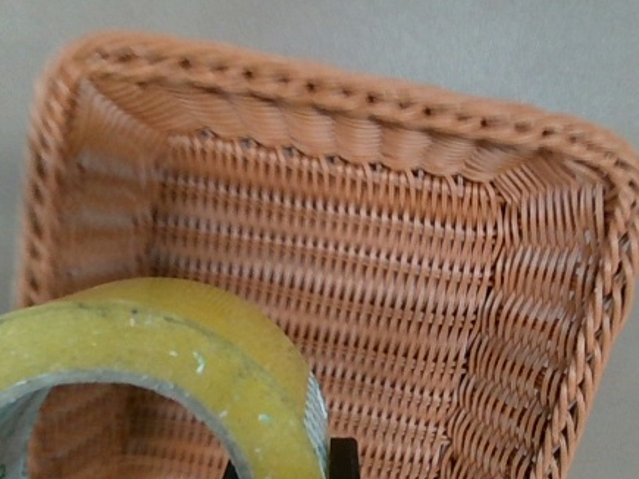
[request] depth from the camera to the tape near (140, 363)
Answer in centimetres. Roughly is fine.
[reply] Approximately 12 centimetres.
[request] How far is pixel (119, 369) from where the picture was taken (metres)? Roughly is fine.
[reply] It's about 0.12 metres away.
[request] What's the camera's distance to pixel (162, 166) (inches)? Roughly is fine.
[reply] About 11 inches.
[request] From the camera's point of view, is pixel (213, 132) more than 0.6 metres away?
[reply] nope
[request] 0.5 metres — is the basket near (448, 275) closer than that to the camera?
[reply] yep
